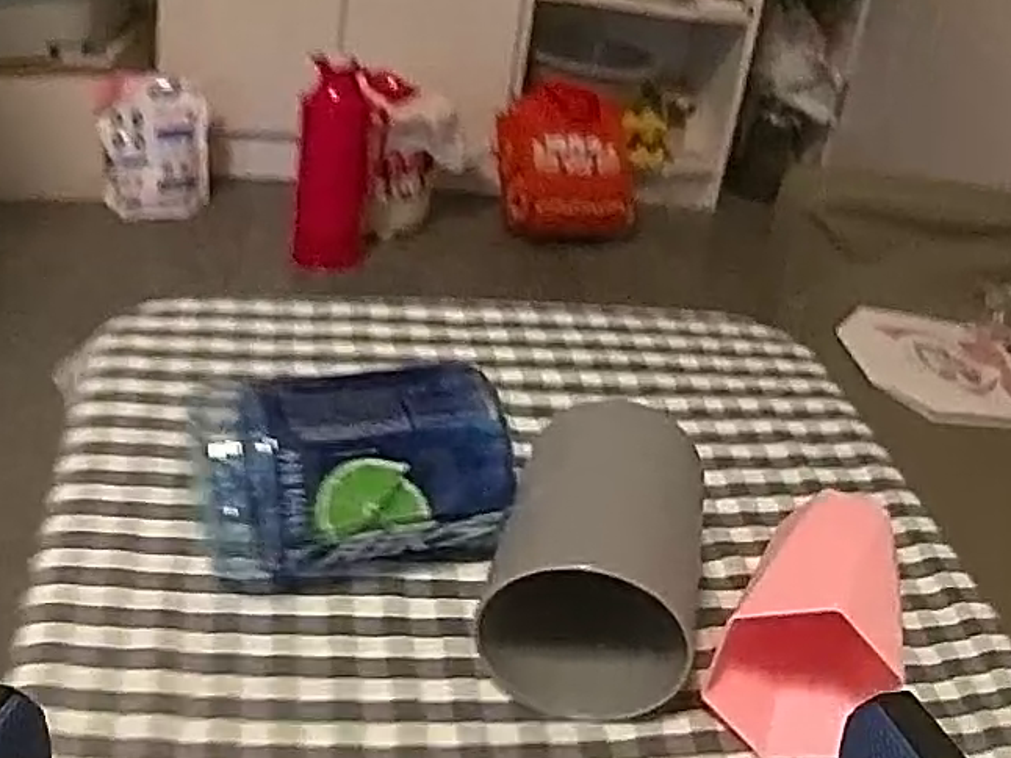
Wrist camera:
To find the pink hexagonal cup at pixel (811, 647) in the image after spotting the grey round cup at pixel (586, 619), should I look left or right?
Right
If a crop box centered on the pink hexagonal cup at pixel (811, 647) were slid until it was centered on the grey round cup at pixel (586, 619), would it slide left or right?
Left
